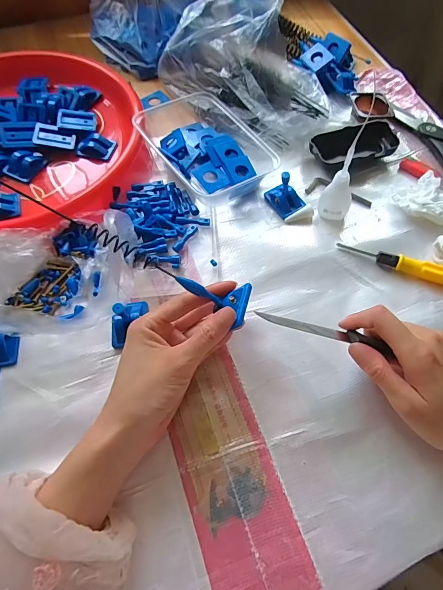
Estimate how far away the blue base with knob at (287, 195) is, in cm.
40.3
